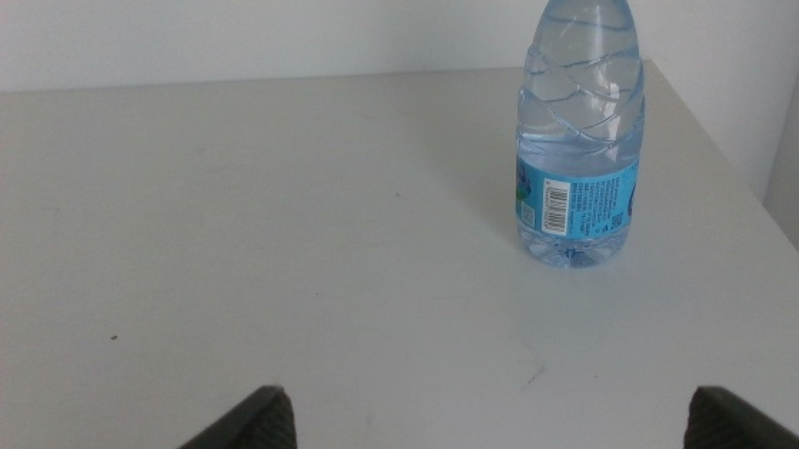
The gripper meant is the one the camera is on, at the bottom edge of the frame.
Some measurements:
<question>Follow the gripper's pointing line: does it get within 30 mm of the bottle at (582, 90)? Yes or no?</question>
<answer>No.</answer>
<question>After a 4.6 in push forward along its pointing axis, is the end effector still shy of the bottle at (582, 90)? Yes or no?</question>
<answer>Yes.</answer>
